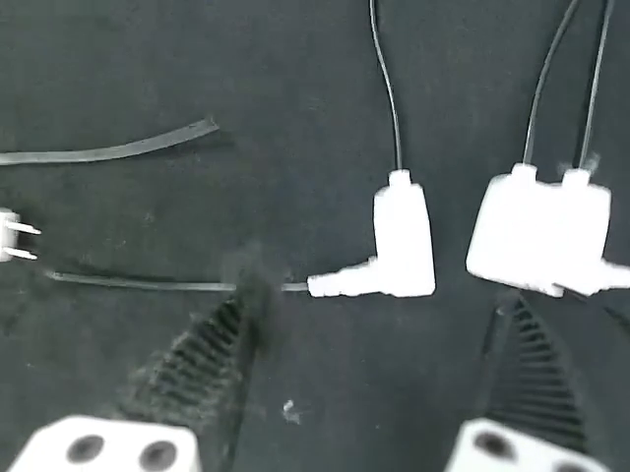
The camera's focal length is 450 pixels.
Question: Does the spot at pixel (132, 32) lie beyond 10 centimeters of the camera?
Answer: Yep

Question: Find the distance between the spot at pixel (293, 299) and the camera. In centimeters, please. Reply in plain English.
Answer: That's 23.2 centimeters.

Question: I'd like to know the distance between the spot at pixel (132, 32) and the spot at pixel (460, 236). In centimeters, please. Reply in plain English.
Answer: Close to 18.9 centimeters.

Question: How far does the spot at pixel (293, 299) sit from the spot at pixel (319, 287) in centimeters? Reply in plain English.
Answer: The distance is about 1.5 centimeters.

